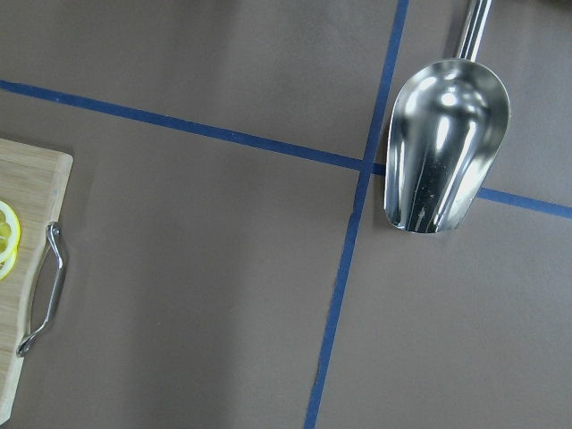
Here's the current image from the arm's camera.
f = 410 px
depth of point (x=404, y=32) = 0.387 m
est. distance point (x=404, y=32) to point (x=184, y=172) = 0.243 m
point (x=441, y=52) camera depth = 0.387 m
point (x=184, y=172) z-depth = 0.377 m
point (x=322, y=343) camera depth = 0.375 m
point (x=523, y=32) camera depth = 0.387 m
point (x=58, y=298) distance to camera = 0.369 m
